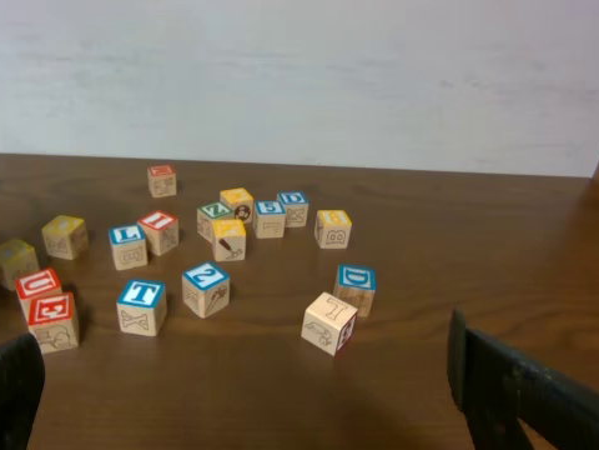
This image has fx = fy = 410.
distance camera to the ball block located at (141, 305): 304 mm
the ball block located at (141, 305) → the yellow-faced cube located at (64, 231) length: 135 mm
